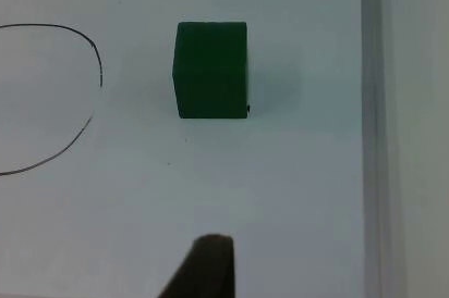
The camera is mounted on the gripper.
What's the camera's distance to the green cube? 17.0 in
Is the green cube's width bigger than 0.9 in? Yep
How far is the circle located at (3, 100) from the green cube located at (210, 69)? 6.5 in
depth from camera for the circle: 19.2 in
